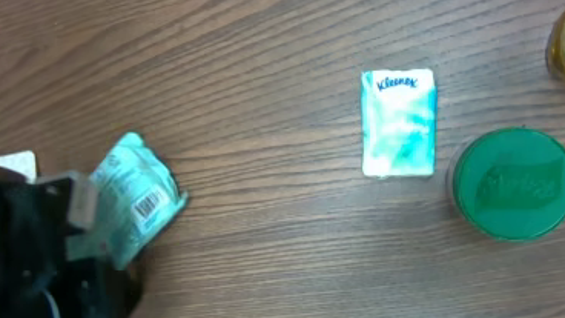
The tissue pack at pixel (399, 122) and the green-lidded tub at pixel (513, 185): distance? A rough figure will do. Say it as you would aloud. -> ten centimetres
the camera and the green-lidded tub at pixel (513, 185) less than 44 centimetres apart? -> yes
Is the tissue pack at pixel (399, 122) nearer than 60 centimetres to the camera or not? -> yes
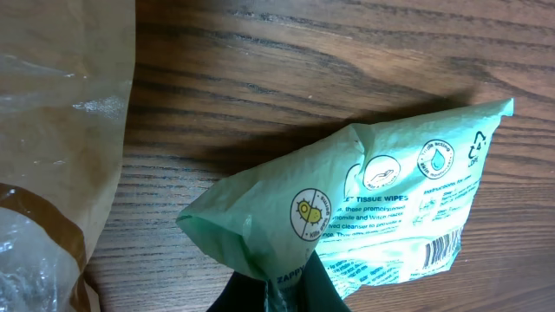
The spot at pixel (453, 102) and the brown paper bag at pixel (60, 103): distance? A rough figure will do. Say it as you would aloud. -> thirteen centimetres
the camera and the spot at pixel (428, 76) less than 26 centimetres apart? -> yes
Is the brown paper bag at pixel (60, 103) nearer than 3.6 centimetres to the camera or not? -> no
